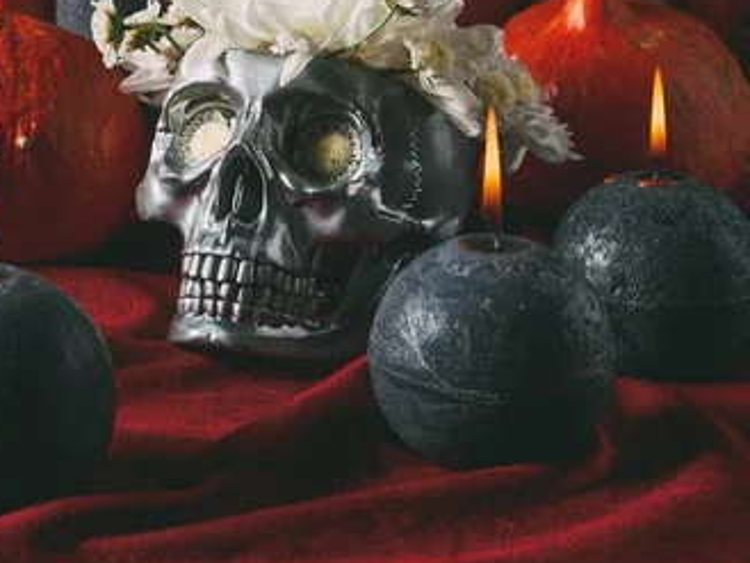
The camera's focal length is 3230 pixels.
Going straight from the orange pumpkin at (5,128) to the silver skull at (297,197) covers 0.2 m.
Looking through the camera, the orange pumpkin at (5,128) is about 1.4 m away.
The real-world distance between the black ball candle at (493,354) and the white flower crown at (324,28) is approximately 0.2 m.
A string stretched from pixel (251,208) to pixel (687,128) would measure 0.3 m.
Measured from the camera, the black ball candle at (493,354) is 1.2 m away.
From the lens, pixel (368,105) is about 1.3 m away.
